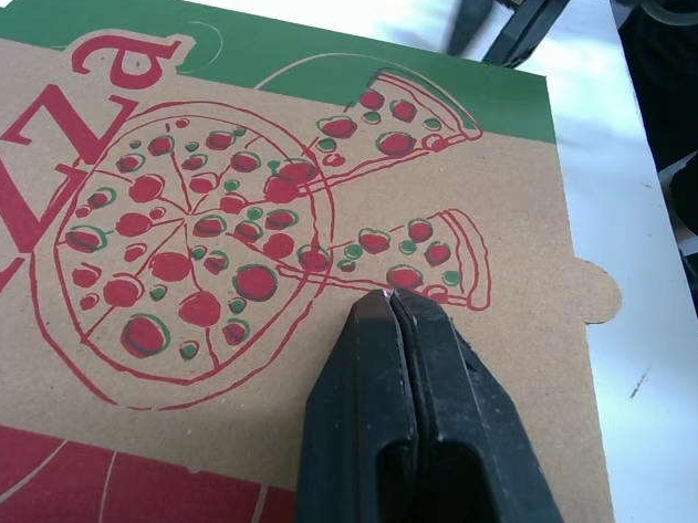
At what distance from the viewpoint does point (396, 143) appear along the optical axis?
0.133 metres

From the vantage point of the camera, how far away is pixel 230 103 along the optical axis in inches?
5.48

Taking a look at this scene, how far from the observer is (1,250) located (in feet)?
0.340

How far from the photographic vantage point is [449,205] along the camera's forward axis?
0.394 feet

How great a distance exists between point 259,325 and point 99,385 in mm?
34

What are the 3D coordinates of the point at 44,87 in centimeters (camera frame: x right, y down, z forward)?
(-9.7, -5.5, 13.7)

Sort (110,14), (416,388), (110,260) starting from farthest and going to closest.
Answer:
(110,14), (110,260), (416,388)

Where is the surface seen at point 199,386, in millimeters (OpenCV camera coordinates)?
(-31, 26, 89)

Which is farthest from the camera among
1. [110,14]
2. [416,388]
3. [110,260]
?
[110,14]

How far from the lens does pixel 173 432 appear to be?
8.4 centimetres

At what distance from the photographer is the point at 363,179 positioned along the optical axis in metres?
0.124

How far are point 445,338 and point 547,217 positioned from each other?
0.065m

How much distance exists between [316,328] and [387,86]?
9.1cm

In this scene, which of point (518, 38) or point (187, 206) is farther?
point (518, 38)

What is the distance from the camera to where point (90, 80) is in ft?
0.459

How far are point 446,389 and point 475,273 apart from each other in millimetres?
51

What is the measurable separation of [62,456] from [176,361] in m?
0.026

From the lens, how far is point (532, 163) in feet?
0.426

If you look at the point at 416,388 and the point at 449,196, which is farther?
the point at 449,196

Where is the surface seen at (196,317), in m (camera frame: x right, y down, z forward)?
(-0.035, 0.013, 0.098)

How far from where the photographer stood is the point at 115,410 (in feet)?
0.280

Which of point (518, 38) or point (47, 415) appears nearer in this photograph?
point (47, 415)

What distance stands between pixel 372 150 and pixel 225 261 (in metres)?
0.055
